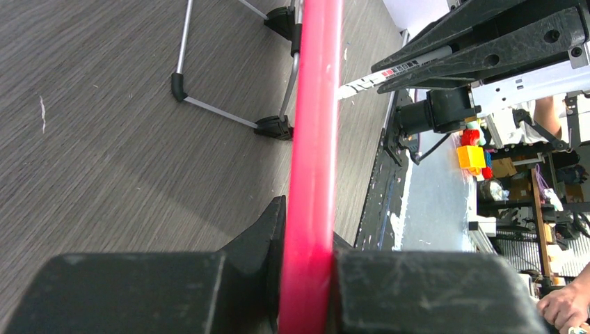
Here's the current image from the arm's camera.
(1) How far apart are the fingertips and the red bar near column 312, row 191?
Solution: 0.084 meters.
